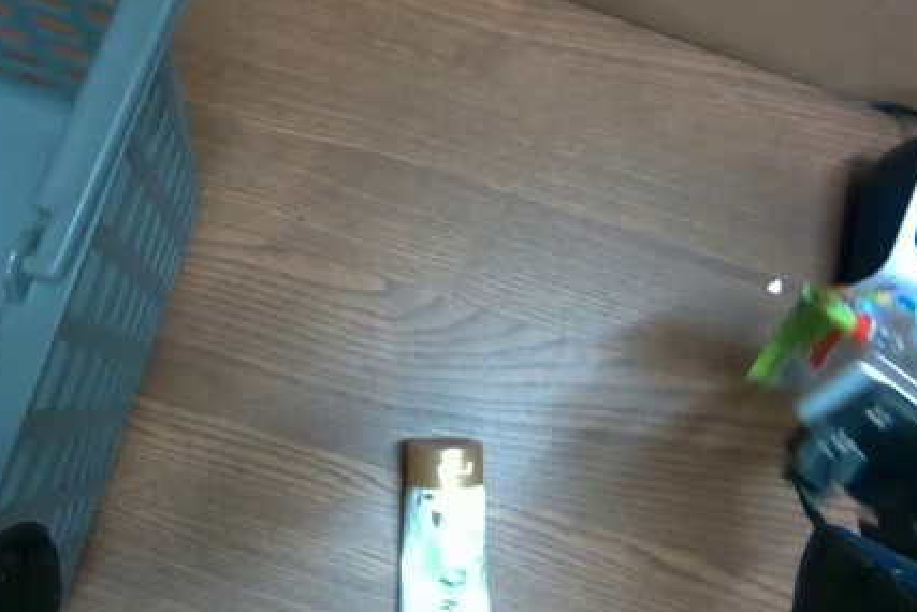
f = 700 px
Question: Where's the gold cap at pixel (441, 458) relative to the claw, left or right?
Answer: right

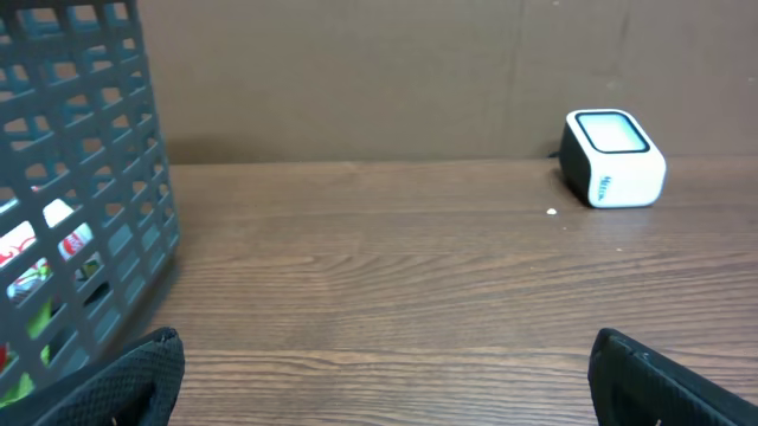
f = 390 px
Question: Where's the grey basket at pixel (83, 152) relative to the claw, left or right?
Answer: left

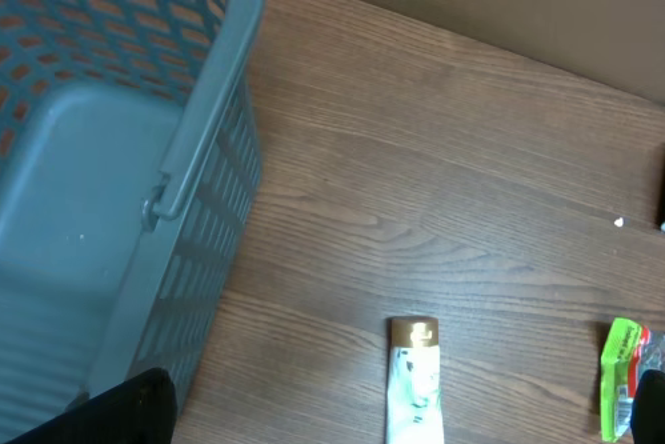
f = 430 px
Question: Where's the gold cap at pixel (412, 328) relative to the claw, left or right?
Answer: right

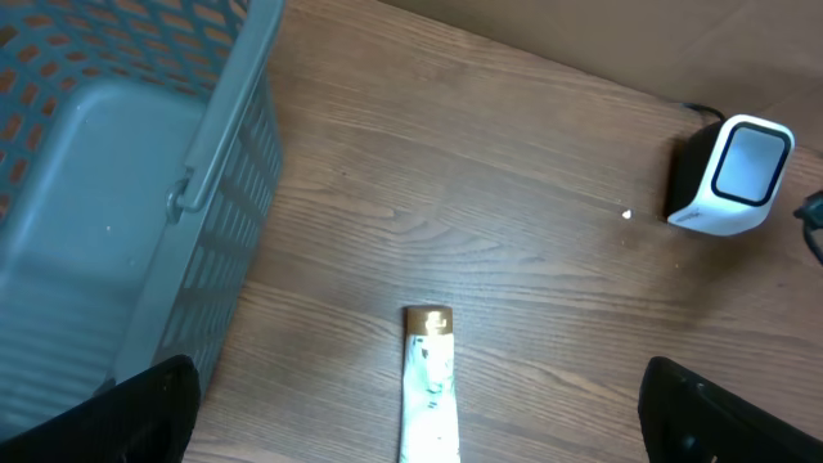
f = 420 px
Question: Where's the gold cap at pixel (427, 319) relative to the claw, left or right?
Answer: right

